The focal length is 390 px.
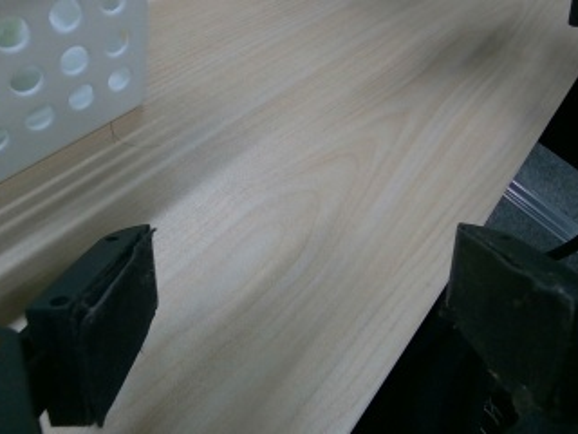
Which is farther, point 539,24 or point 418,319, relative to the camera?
point 539,24

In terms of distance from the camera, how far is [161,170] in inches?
5.79

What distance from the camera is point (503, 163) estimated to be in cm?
20.7

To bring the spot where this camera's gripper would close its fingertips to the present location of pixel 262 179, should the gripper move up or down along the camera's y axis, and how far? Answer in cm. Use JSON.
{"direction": "up", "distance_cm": 2.3}

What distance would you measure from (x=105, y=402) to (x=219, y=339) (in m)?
0.058

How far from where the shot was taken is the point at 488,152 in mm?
208

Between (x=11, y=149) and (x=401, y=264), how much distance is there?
5.63 inches

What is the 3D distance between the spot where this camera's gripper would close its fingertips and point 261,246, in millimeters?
34

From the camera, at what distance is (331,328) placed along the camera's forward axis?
0.447 feet

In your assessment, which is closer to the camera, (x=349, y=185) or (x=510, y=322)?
(x=510, y=322)

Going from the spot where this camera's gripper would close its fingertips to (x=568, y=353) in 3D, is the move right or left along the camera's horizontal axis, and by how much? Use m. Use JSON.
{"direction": "right", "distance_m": 0.039}

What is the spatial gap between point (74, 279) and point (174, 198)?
78mm

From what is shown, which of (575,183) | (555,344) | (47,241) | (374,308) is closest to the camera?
(555,344)

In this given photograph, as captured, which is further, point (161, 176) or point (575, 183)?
point (575, 183)

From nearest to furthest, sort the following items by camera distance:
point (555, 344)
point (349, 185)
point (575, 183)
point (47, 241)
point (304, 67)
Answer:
point (555, 344), point (47, 241), point (349, 185), point (304, 67), point (575, 183)

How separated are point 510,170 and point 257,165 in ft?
0.439

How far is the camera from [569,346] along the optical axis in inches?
2.48

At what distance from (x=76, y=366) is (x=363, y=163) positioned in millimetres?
145

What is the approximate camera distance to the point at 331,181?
16.8cm

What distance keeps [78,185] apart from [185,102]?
0.058 meters

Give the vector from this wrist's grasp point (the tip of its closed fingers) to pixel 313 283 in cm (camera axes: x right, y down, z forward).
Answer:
(0.4, 1.6, 2.9)

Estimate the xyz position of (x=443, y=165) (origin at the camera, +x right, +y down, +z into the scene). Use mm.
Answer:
(75, -25, 193)

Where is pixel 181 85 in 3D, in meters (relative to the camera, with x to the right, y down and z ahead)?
(-0.048, -0.058, 0.171)

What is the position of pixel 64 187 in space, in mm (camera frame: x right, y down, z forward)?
(-78, -10, 133)

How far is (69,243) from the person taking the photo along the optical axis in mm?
124

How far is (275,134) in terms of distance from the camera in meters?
0.172

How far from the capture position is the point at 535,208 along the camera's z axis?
105.5 centimetres
